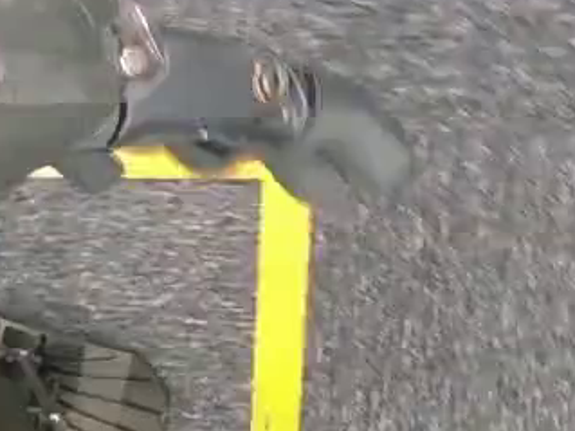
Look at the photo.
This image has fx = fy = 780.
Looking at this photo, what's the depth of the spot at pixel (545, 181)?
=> 57.1 centimeters
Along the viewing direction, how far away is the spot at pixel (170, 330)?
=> 57.2 centimeters
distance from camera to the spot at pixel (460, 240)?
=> 57.0 centimeters
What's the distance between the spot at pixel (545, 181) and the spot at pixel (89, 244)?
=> 33.6 centimeters
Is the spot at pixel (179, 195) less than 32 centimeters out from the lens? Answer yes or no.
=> no
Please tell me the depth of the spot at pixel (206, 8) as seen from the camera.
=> 58.1 centimeters
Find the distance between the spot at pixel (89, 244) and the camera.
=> 57.6 centimeters
